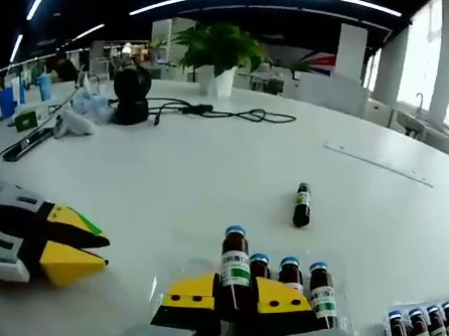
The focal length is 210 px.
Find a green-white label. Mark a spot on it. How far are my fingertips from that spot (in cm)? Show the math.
Where the fingertips would meet: pixel (261, 261), depth ≈ 12.8 cm
Green-white label: pixel (235, 264), depth ≈ 10.9 cm
Ahead = object depth - fingertip depth = 10.9 - 12.8 = -1.9 cm
Right of the fingertips ≈ -1.6 cm
Down from the fingertips ≈ -0.7 cm
Straight-line distance = √(ahead² + right² + down²) = √((-1.9)² + (-1.6)² + (-0.7)²) = 2.6 cm
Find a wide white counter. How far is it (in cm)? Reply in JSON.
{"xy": [214, 178], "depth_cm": 28.3}
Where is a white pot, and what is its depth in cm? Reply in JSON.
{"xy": [225, 84], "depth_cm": 81.8}
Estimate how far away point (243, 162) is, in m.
0.334
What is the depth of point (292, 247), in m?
0.191
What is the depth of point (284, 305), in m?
0.076
